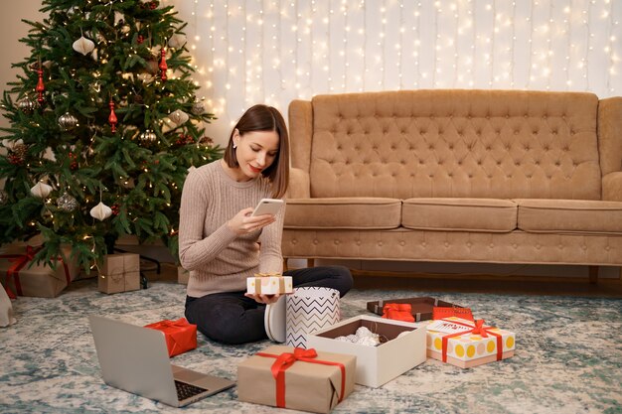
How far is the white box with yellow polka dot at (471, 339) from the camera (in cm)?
198.6
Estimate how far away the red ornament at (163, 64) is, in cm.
337.9
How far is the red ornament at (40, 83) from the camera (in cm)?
313.3
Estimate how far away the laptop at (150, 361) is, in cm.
164.4
